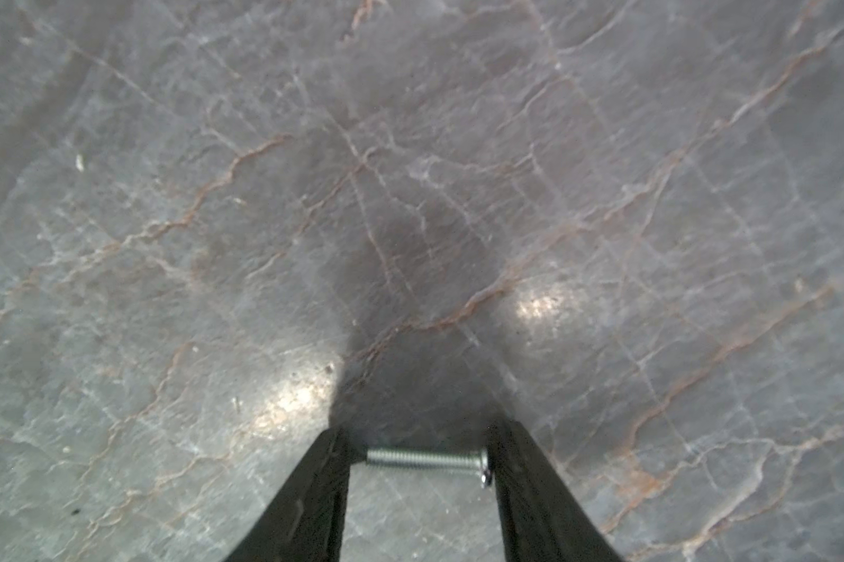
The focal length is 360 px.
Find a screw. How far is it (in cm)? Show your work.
Pixel: (389, 457)
Edge pixels: (384, 447), (491, 469)
Apparent size = sqrt((491 - 384)^2 + (469 - 447)^2) = 109 px
Physical size ≈ 3.0 cm
Distance from the camera = focal length * physical size / apparent size = 360 * 3.0 / 109 = 9.9 cm
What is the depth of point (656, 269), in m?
0.09
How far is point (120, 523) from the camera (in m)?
0.11
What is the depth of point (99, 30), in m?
0.07
